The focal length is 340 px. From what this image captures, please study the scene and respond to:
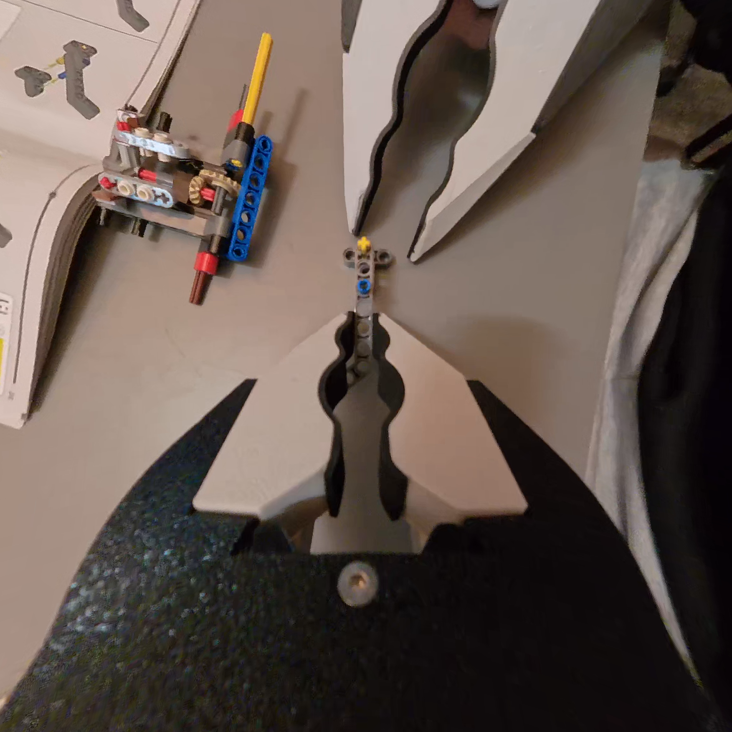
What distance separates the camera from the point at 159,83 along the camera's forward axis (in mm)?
163

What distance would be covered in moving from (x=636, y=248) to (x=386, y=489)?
0.252 m

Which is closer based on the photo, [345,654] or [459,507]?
[345,654]

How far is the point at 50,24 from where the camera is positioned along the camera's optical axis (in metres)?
0.162

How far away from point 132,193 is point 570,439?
0.226m

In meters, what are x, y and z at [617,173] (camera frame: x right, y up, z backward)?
(0.129, 0.100, -0.171)

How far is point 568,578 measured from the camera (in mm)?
56

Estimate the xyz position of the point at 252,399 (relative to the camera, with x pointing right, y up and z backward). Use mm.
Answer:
(-30, -9, -90)

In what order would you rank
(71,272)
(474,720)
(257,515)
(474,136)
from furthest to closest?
(71,272), (474,136), (257,515), (474,720)

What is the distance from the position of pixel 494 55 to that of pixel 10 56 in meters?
0.230

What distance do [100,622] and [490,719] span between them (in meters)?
0.054

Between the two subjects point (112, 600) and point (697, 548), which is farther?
point (697, 548)

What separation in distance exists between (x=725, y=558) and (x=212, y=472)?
0.236 m

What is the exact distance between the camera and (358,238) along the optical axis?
0.165 metres

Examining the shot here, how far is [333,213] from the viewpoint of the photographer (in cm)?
16.5

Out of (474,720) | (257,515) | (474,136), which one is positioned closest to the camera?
(474,720)

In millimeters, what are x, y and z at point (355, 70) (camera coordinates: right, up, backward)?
(-4, 106, -116)

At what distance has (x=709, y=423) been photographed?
6.85 inches

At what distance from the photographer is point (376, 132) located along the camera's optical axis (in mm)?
125

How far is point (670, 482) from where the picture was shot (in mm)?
184

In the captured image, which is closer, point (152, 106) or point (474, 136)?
point (474, 136)

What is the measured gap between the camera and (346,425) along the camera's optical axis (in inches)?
6.29

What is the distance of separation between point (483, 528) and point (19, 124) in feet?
0.858
